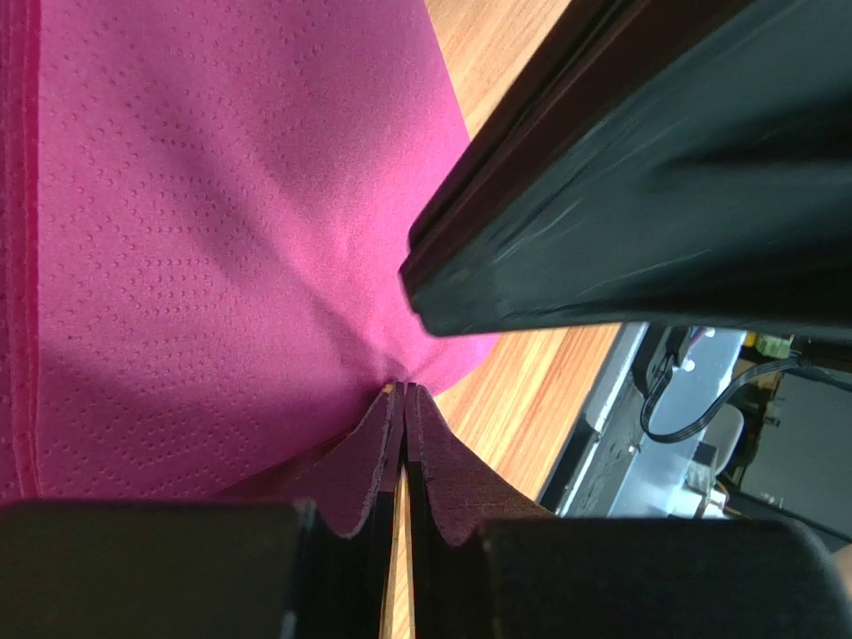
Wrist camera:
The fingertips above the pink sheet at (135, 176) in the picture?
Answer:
no
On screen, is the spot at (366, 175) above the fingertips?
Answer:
yes
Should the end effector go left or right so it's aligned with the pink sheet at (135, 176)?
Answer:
left
